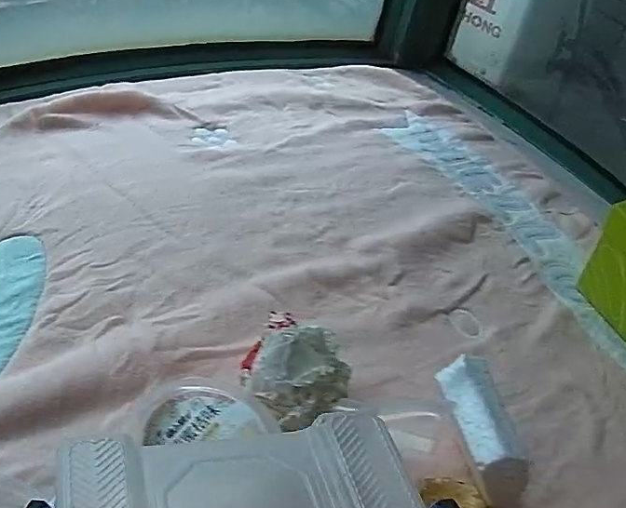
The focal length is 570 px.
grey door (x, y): not in the image
farther from camera (pixel (277, 458) vs pixel (575, 77)): pixel (575, 77)
range to the pink blanket at pixel (333, 211): 44.6 cm
pixel (611, 504) range from camera: 28.5 cm
